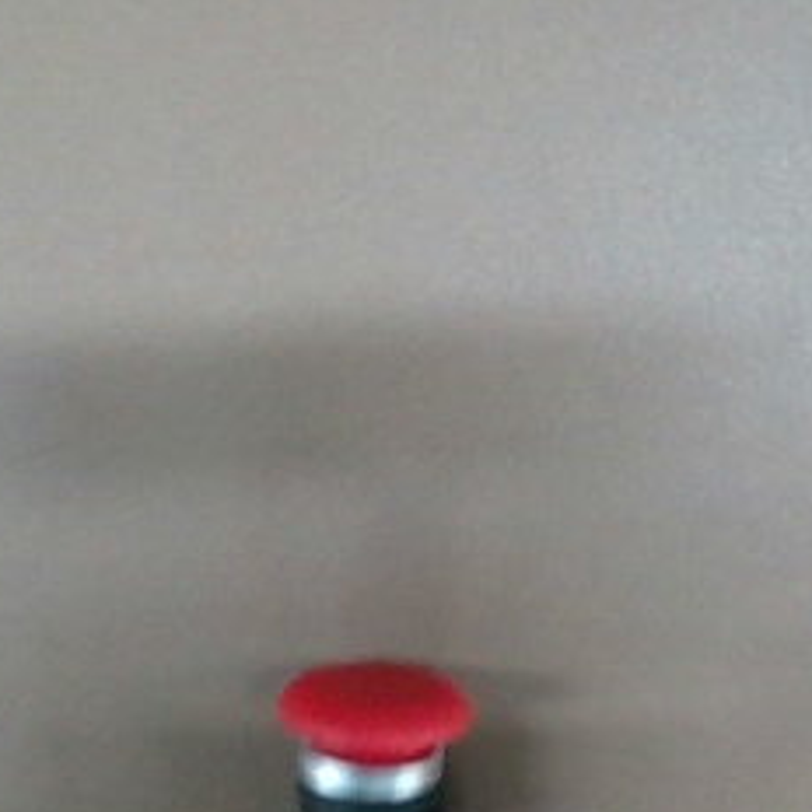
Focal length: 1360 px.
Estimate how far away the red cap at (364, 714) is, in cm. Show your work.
Physical size ≈ 3.7 cm
Edges: (278, 714), (470, 714)
Apparent size = 470 - 278 = 192 px
Distance = focal length * physical size / apparent size = 1360 * 3.7 / 192 = 26.2 cm
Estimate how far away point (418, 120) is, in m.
0.27
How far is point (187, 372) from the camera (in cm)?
27.7
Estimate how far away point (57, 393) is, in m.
0.28
